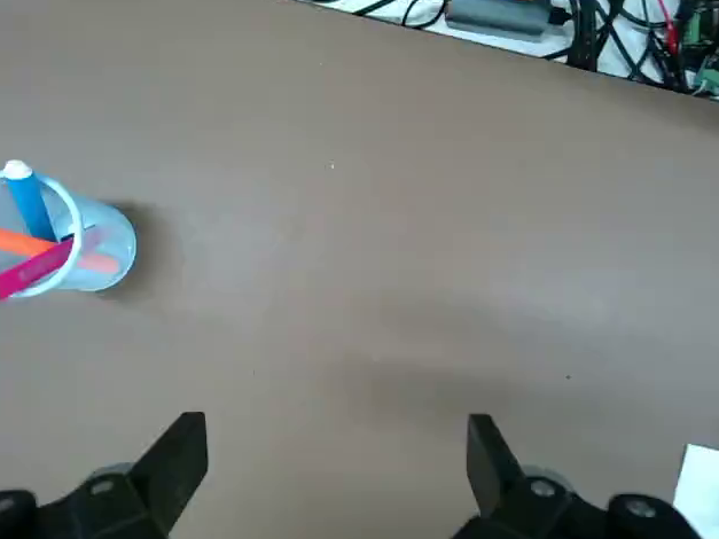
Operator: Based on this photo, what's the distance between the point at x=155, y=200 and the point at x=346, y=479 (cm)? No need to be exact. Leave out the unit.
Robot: 32
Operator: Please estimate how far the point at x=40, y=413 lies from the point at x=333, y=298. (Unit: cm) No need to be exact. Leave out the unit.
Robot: 29
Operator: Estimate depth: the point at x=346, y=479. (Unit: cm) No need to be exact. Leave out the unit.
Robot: 42
